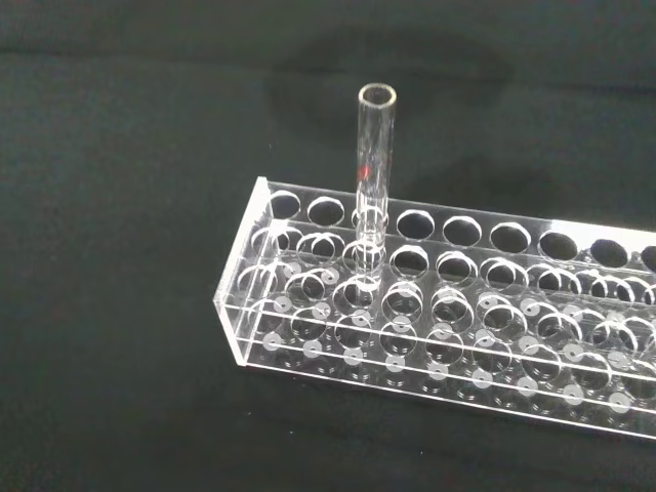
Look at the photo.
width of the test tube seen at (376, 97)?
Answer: 0.016 m
